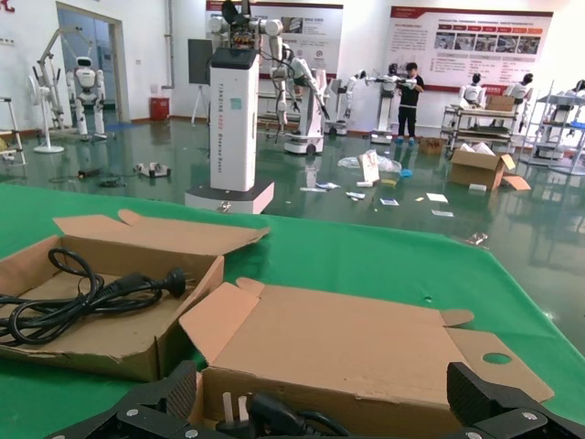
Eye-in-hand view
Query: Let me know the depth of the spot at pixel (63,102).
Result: 5415 millimetres
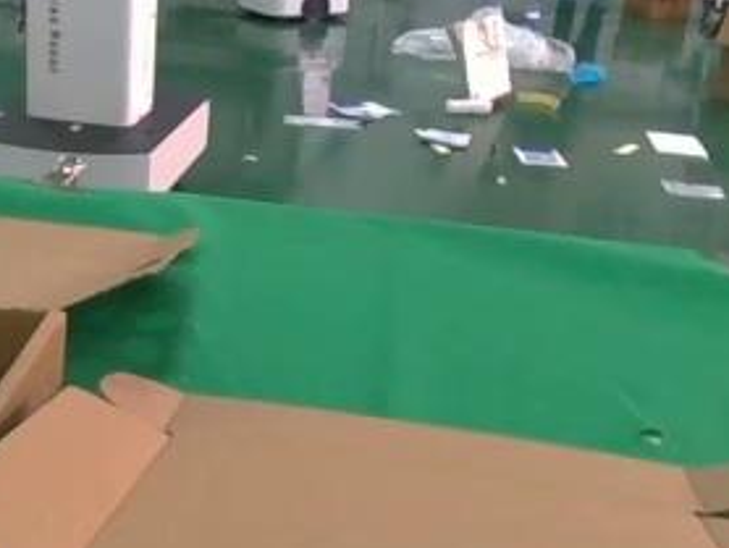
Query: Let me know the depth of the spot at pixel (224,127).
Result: 3638 millimetres
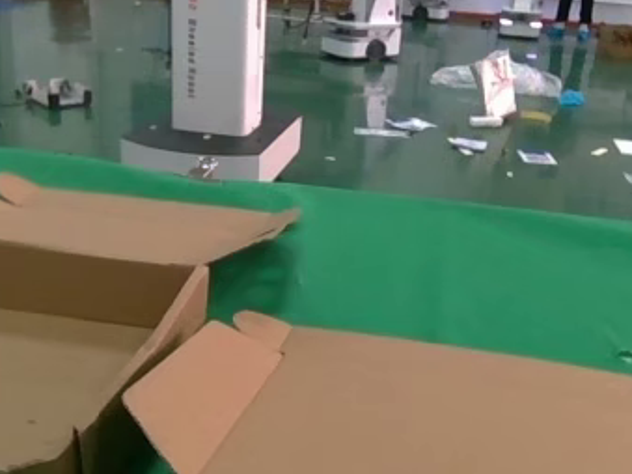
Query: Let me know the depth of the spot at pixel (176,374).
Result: 367 millimetres
